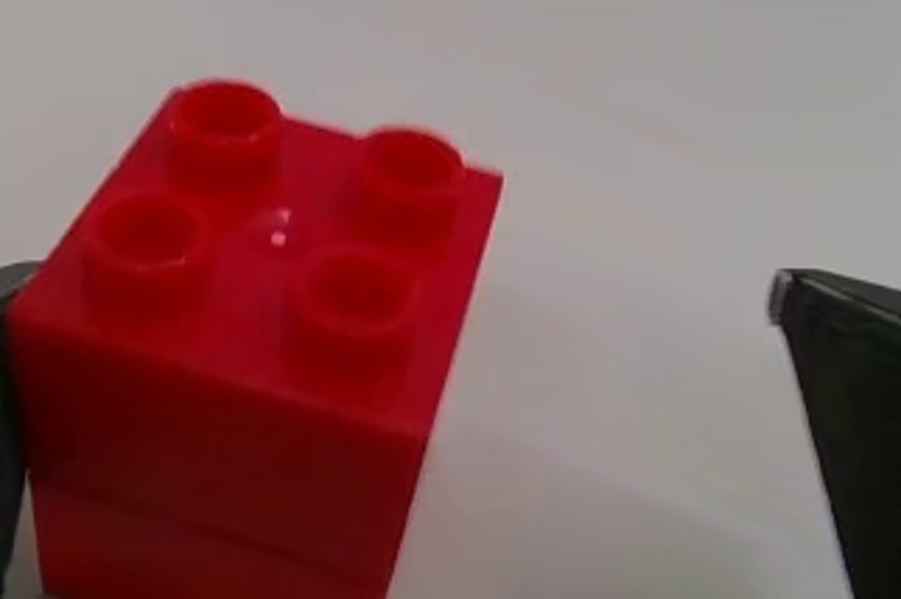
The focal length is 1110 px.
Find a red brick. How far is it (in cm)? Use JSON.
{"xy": [258, 379], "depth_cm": 7.6}
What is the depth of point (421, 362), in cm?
8.0
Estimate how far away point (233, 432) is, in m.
0.079
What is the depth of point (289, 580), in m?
0.087
